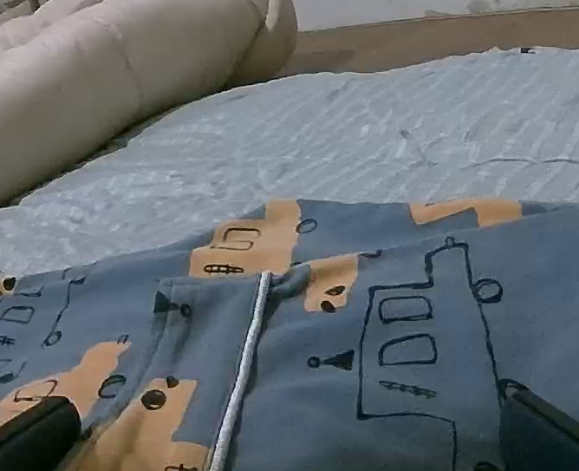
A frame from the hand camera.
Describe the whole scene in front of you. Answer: A blue garment printed with orange patches and black line drawings of vehicles lies spread out in front of my gripper, with a white strip running along part of it. Beneath and behind it is a pale, wrinkled sheet with faint stripes. A puffy, cream-colored padded item sits in the upper left, and a brown strip and a pale wall are visible at the back.
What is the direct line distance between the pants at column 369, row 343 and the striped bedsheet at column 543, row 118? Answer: around 26.7 cm
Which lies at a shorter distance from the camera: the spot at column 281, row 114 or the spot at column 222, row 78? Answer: the spot at column 281, row 114
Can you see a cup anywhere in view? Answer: No, there is no cup in view.
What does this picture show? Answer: It shows a blue and orange patterned garment lying on a pale, wrinkled sheet, with a puffy cream-colored item behind it and two dark gripper tips at the lower corners.
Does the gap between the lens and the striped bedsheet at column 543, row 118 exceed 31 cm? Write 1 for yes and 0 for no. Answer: 1
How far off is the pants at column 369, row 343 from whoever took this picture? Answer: around 18.7 cm
